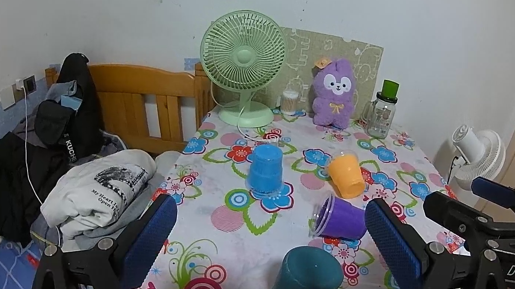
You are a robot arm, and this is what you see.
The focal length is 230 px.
Input: Would a 5 inches slot accommodate the blue cup at [266, 170] widthwise?
Output: Yes.
Input: So how far is the blue cup at [266, 170] from the purple cup at [337, 218] (inches)? Answer in a sentence.
Output: It's about 6.1 inches.
Input: The blue cup at [266, 170] and the dark teal cup at [308, 277]: which one is nearer to the camera? Answer in a sentence.
Output: It's the dark teal cup.
Input: In this picture, how far from the camera is the purple cup at [337, 218] (inches)? Answer in a sentence.
Output: I'd estimate 12.2 inches.
Input: ok so the green fan and the orange cup at [344, 169], which one is further away from the camera in this shot
Tell me briefly.
Output: Farther: the green fan
Input: Measure longest side of the blue cup at [266, 170]. I need it in inches. Tell me briefly.
Output: 3.7 inches end to end.
